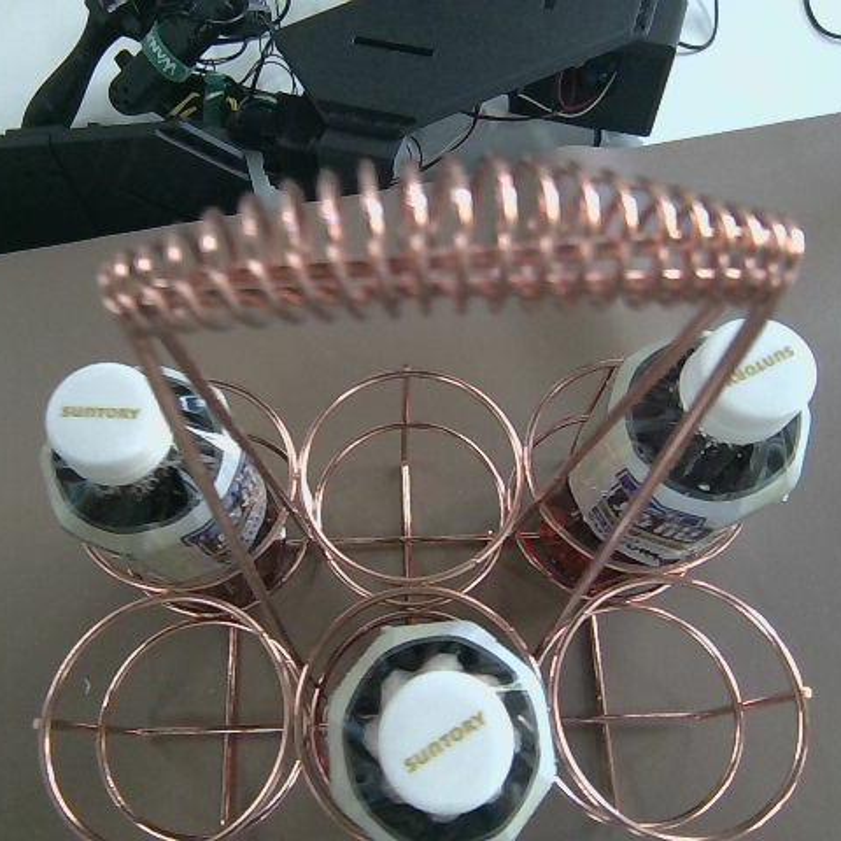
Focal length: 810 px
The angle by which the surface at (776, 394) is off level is 26 deg.
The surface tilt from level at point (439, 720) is 10 deg.
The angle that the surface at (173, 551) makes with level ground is 90 deg.
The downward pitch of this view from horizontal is 67 deg.
